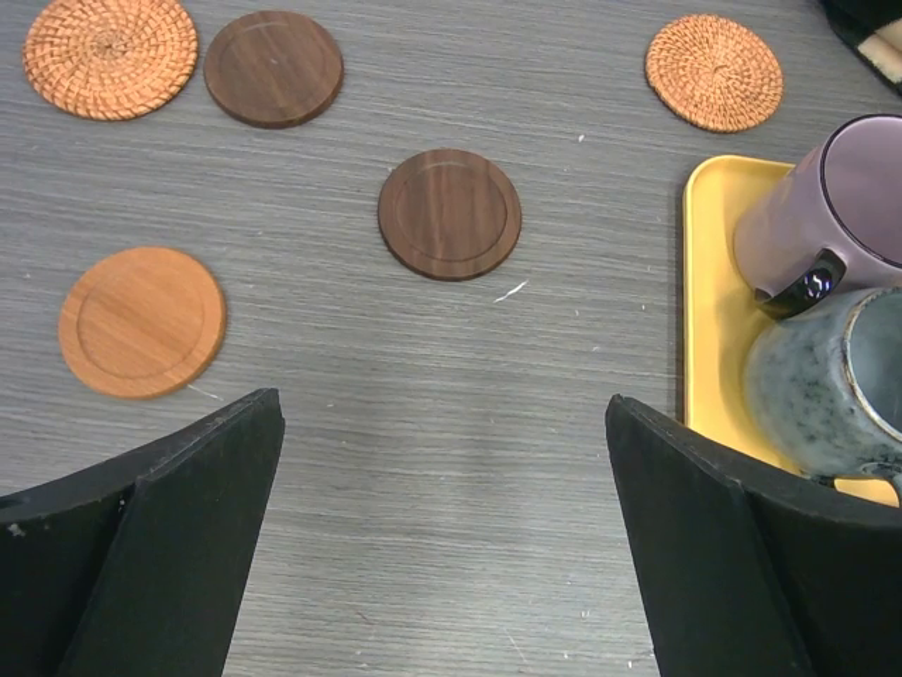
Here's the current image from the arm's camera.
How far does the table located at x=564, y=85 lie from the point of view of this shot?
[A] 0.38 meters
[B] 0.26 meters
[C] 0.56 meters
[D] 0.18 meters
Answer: [A]
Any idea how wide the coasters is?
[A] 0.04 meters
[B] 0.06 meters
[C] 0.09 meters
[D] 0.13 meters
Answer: [C]
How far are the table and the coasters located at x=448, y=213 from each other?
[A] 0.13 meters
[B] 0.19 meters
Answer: [A]
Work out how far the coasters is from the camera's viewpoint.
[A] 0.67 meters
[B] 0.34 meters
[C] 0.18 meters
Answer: [B]
